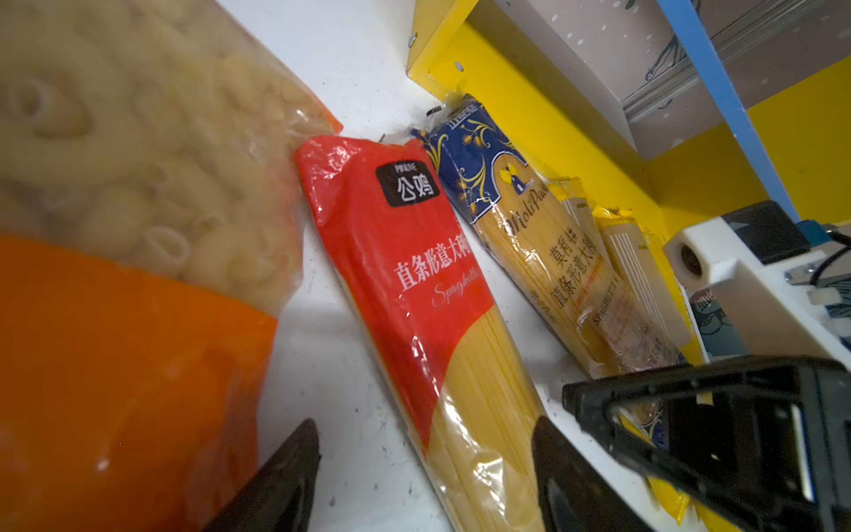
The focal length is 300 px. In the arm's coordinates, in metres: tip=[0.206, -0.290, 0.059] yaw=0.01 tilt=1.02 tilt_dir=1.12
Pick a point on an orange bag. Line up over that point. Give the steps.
Orange bag: pixel (134, 359)
Spot straight below the gripper: (350, 423)
Gap right in the picture: about -0.072 m
Gap up in the picture: about 0.017 m
Picture right, in the arm's axes = (cos(yaw), sin(yaw)) = (cos(0.01), sin(0.01)) = (1.000, 0.010)
Picture up, in the arm's axes = (-sin(yaw), cos(yaw)) = (-0.010, 1.000)
Move = gap right * picture right + gap up * picture up = -0.072 * (1.000, 0.010) + 0.017 * (-0.010, 1.000) = (-0.072, 0.016) m
New position = tip + move = (0.206, -0.290) + (-0.072, 0.016) = (0.134, -0.274) m
Distance to move = sqrt((-0.072)^2 + 0.016^2) = 0.074 m
Already lined up (within 0.02 m)? 0.074 >= 0.02, so no
